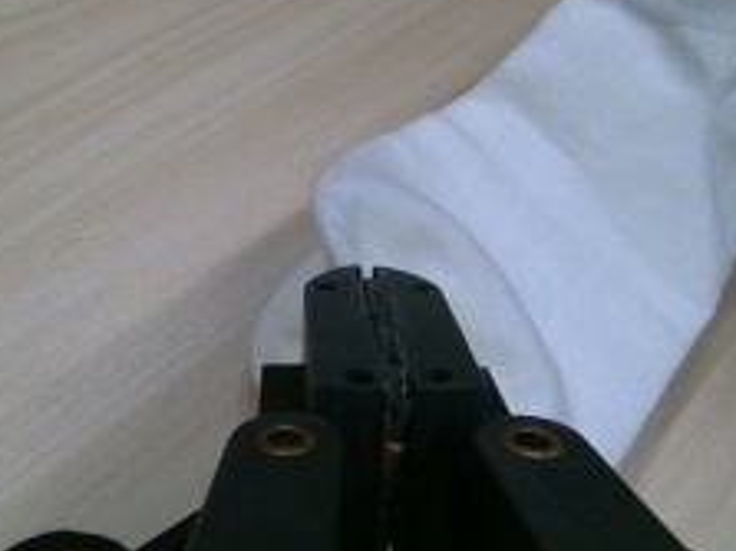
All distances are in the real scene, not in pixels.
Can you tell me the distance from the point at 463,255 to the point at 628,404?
52 millimetres

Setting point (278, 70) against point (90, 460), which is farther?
point (278, 70)

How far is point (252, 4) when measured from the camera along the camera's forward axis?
23.9 centimetres

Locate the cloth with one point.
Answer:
(602,212)

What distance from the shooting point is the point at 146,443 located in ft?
0.500

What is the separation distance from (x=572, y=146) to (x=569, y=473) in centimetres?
12.9

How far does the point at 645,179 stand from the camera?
0.194m

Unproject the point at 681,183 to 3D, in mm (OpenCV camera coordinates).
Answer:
(81, -24, 195)

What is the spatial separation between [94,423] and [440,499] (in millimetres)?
102

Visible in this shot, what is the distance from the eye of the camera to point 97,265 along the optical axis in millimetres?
172

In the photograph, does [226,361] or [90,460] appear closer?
[90,460]

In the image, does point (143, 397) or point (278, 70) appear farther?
point (278, 70)

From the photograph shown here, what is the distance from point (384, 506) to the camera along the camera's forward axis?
77 mm

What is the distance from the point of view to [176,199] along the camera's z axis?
0.189 metres

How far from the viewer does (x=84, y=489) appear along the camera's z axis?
144 millimetres

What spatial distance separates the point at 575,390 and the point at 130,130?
0.135m

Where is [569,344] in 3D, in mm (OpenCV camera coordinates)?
(42, 15, 153)

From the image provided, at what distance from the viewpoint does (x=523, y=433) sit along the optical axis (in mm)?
71
